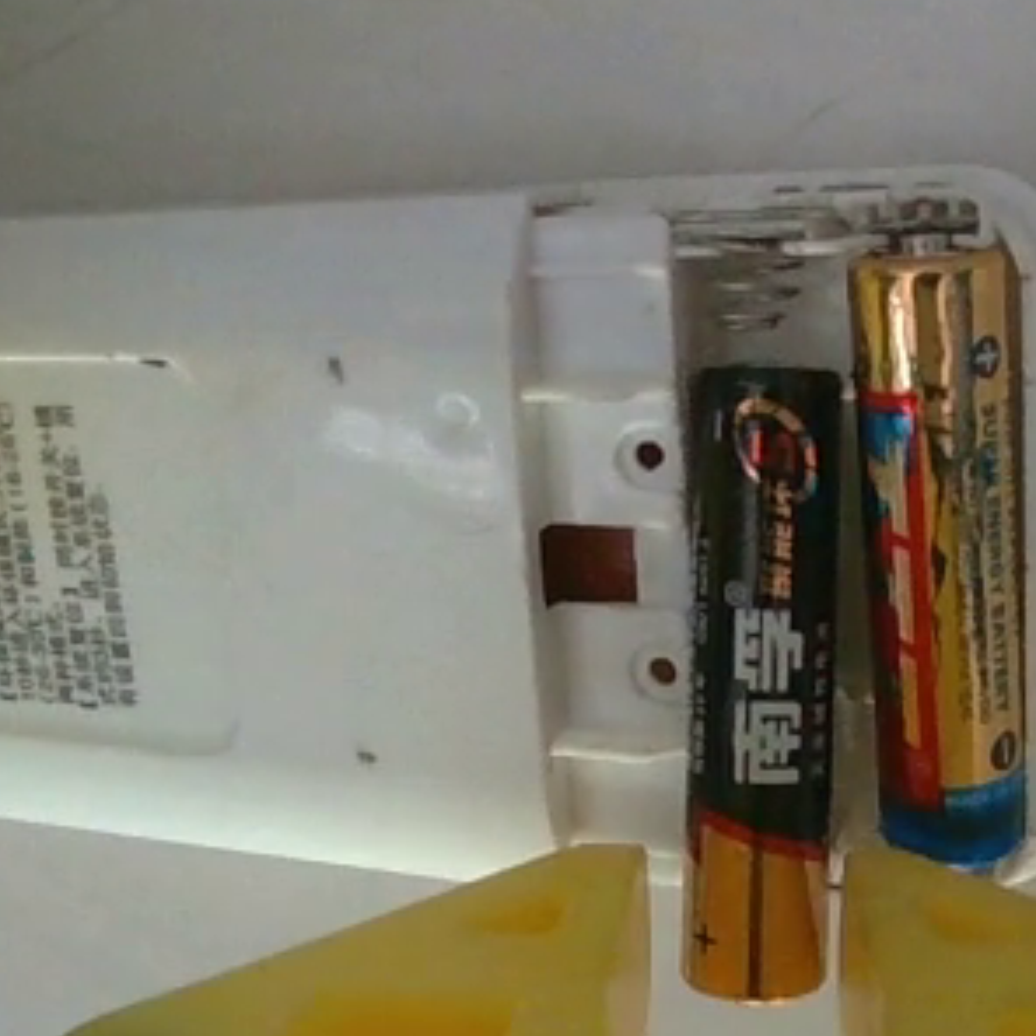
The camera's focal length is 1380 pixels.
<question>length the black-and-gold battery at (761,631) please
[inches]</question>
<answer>1.8</answer>
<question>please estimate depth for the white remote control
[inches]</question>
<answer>4.1</answer>
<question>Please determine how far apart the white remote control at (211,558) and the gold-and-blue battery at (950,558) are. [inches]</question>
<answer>2.2</answer>
